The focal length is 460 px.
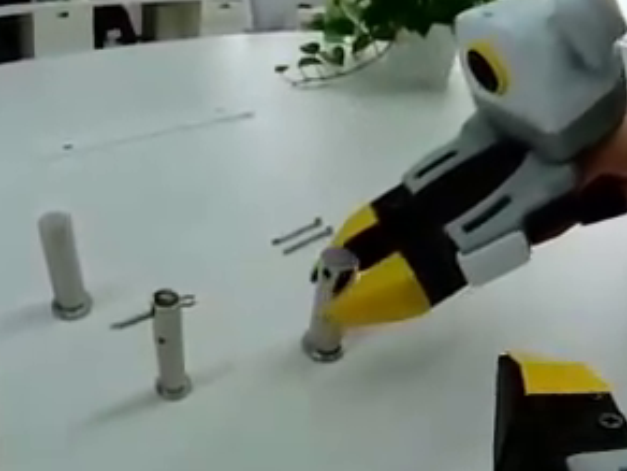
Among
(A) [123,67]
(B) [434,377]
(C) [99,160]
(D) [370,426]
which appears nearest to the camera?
(D) [370,426]

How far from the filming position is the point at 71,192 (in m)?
0.369

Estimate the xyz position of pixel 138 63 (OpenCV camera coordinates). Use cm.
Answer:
(-35.3, -34.7, 83.0)

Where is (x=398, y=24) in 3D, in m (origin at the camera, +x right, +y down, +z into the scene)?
(0.164, -0.367, 0.745)

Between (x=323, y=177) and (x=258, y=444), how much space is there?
0.301 meters

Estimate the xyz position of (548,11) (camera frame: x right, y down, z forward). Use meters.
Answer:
(0.102, -0.085, 0.154)

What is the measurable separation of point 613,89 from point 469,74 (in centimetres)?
7.3

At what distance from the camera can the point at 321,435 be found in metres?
0.209

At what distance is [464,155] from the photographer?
0.744 ft

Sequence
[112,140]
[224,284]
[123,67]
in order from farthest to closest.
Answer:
[123,67] > [112,140] > [224,284]

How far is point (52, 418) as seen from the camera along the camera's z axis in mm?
186

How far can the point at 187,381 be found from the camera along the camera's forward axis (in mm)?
219

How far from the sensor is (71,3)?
2305 millimetres

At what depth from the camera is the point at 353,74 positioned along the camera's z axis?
0.873m

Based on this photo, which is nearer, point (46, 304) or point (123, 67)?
point (46, 304)

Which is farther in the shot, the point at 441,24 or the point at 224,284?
the point at 441,24

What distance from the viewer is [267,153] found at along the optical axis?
1.609 ft

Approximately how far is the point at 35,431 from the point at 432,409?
200 mm

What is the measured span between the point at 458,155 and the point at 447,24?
624mm

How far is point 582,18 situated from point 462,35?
60 mm

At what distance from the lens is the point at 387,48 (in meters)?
0.798

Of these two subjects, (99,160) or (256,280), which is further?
(99,160)

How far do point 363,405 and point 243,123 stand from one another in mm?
423
